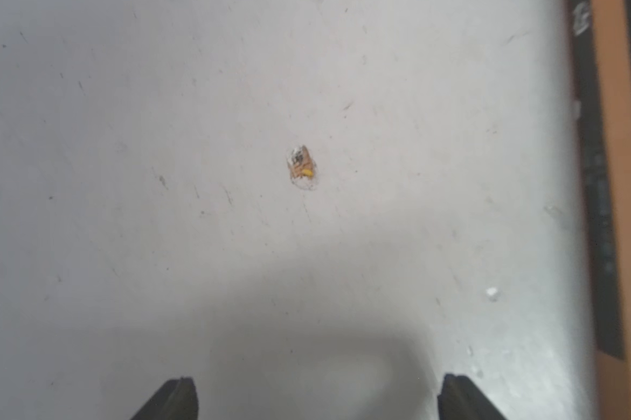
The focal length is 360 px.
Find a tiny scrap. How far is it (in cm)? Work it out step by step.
Location: (299, 161)
Edge pixels: (297, 147), (307, 189)
Size in pixels = sqrt((307 - 297)^2 + (189 - 147)^2) = 43 px
Real size ≈ 1.3 cm
Depth = focal length * real size / size in pixels = 360 * 1.3 / 43 = 10.9 cm
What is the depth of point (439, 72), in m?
0.112
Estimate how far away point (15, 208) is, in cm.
12.2
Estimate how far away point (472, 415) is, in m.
0.078
